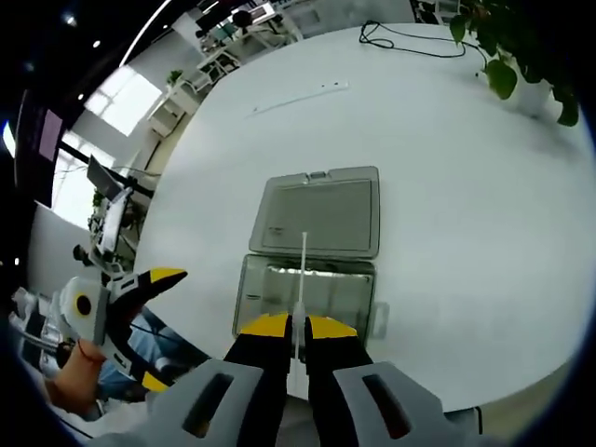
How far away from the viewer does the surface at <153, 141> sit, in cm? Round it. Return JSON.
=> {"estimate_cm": 356}
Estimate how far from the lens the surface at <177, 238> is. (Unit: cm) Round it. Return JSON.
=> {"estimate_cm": 43}
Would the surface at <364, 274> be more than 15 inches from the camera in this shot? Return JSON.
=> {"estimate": false}
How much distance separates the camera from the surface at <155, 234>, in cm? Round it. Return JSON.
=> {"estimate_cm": 50}
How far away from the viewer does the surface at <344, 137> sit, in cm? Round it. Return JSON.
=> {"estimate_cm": 30}
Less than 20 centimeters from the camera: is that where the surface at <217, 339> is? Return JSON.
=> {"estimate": false}
